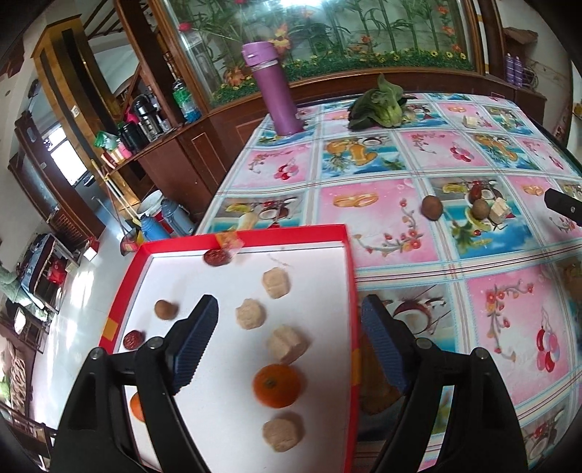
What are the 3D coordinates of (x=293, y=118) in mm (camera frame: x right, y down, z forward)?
(11, -257, 427)

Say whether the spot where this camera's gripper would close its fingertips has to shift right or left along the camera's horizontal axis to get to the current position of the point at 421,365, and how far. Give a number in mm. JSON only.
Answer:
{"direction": "right", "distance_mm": 45}

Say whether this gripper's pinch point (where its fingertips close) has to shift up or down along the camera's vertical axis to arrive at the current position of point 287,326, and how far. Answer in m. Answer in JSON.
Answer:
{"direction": "down", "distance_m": 0.027}

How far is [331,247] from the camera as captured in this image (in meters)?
0.22

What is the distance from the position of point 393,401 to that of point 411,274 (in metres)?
0.11

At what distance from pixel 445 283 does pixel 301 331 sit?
0.13 metres

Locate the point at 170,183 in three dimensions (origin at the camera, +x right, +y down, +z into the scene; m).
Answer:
(-0.846, -0.405, 1.417)

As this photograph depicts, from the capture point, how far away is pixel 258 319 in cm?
17.4

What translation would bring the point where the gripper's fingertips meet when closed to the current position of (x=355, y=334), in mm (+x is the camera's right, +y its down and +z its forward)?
(45, 29, 6)

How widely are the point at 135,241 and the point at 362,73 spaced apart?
2210mm

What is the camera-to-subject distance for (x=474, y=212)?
0.591ft

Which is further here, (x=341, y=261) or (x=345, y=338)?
(x=341, y=261)

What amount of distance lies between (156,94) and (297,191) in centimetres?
142.5

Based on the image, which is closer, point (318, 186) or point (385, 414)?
point (385, 414)

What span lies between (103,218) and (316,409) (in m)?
3.97

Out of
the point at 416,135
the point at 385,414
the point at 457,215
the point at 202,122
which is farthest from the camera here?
the point at 202,122

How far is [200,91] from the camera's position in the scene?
108.0 centimetres

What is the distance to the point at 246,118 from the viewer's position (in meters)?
1.19

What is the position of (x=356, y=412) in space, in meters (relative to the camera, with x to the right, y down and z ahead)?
(0.041, 0.103, 0.100)

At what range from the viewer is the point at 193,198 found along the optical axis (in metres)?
1.52

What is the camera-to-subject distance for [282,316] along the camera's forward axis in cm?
18.1

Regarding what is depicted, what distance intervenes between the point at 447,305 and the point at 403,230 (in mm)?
91

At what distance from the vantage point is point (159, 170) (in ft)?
4.36

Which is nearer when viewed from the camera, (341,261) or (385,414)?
(385,414)

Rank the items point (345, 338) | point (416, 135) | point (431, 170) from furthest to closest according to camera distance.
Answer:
point (416, 135)
point (431, 170)
point (345, 338)

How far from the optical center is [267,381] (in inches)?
4.77

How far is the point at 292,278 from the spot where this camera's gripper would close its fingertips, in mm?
75
